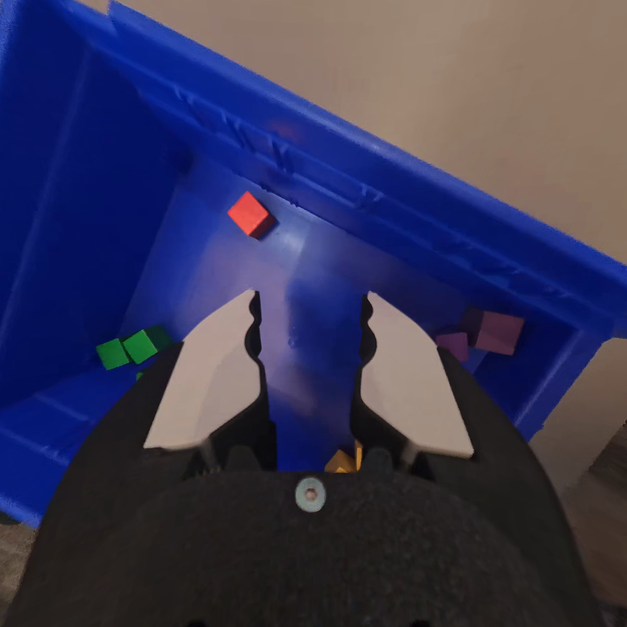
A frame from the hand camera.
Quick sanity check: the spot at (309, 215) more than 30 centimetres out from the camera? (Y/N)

N

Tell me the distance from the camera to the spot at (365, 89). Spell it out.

eighteen centimetres

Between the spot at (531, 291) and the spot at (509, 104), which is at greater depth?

the spot at (509, 104)

